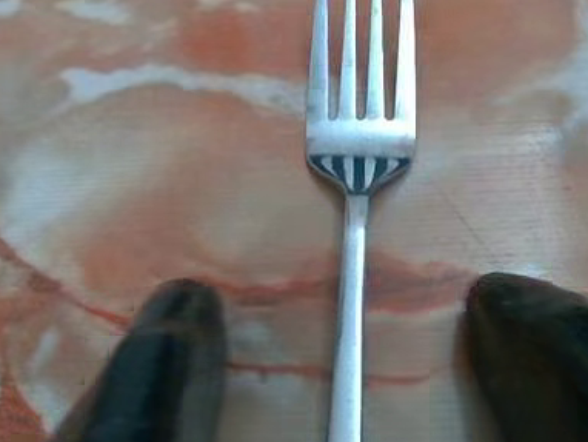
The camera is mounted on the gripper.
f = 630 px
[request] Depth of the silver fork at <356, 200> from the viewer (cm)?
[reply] 12.3 cm.
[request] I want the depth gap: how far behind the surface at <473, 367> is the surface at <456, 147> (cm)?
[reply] 2.6 cm.
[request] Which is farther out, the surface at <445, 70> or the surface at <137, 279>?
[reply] The surface at <445, 70>.
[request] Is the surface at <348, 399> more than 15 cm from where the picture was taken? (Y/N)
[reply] N.
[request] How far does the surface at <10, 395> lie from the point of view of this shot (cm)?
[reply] 10.8 cm.
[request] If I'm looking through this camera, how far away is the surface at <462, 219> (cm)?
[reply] 11.9 cm.
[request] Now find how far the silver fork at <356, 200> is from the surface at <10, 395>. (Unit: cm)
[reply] 7.3 cm.
